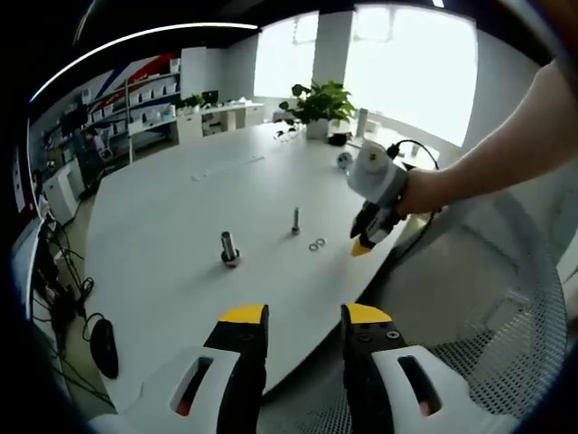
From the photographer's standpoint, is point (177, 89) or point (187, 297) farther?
point (177, 89)

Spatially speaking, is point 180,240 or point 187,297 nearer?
point 187,297

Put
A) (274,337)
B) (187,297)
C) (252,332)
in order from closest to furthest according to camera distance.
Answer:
(252,332), (274,337), (187,297)

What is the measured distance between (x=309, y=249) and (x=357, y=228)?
0.102 meters

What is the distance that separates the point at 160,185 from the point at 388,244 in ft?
2.396

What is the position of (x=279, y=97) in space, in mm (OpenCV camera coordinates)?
(-459, -2556, 3352)

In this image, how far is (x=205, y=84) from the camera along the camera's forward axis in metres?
3.871

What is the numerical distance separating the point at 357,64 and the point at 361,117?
1.915 m

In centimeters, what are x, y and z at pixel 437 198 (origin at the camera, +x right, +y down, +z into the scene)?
(18.4, -3.0, 21.1)

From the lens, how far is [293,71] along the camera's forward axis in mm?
2883

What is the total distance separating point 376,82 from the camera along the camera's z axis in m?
2.060

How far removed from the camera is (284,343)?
231mm

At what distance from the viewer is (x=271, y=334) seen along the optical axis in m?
0.238

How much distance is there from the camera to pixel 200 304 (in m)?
0.258

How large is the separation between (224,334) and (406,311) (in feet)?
1.056

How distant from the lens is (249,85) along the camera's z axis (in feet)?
12.006

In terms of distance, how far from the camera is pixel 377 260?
0.364 meters
